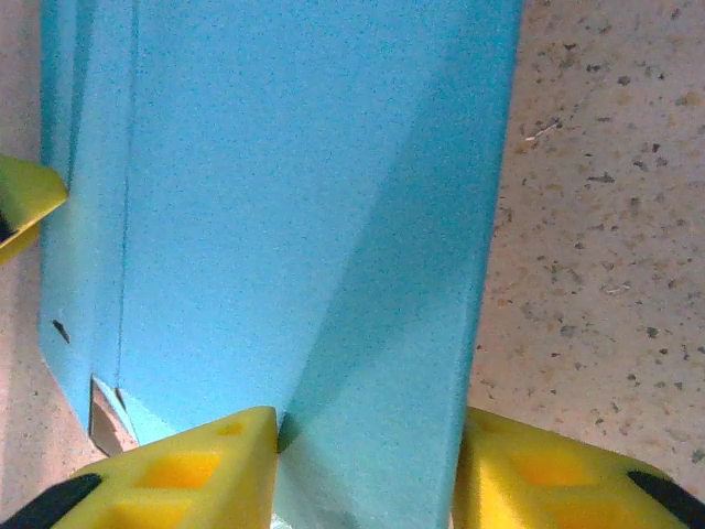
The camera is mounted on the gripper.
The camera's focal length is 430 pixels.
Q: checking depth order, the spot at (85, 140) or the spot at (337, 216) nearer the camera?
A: the spot at (337, 216)
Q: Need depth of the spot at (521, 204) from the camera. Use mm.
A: 114 millimeters
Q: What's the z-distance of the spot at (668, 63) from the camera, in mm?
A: 95 millimeters
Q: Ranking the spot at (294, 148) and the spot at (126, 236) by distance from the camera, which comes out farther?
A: the spot at (126, 236)
